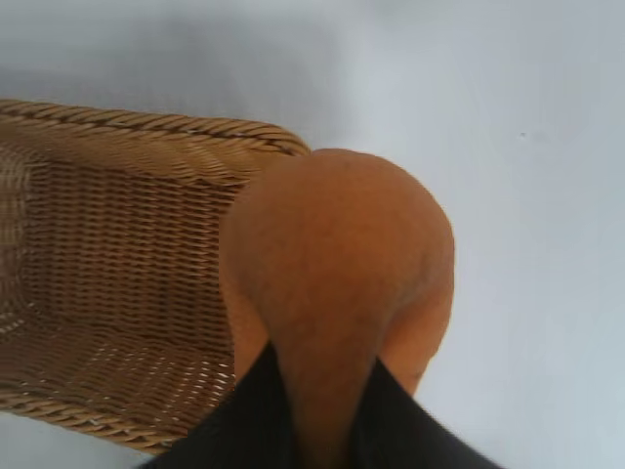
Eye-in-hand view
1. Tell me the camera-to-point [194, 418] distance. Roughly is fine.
Approximately 0.30m
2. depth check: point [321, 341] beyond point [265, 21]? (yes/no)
No
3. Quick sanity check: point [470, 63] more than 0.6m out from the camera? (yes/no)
No
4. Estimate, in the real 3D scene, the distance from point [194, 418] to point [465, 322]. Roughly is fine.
Approximately 0.18m
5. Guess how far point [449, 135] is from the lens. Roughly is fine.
Approximately 0.32m
